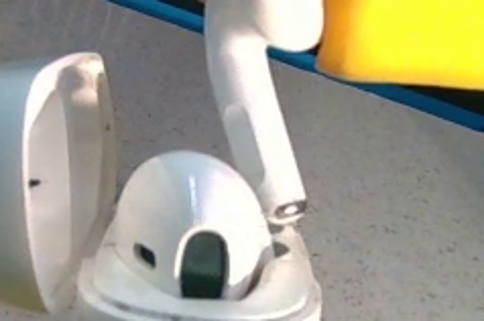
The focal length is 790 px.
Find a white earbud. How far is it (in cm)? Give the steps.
Pixel: (190, 230)
Edges: (122, 191), (263, 262)
Apparent size = √((263 - 122)² + (262 - 191)²) = 158 px
Physical size ≈ 1.3 cm
Depth = focal length · physical size / apparent size = 790 · 1.3 / 158 = 6.5 cm
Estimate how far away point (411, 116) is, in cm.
66.7
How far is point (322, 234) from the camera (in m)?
0.45
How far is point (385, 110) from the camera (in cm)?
66.3
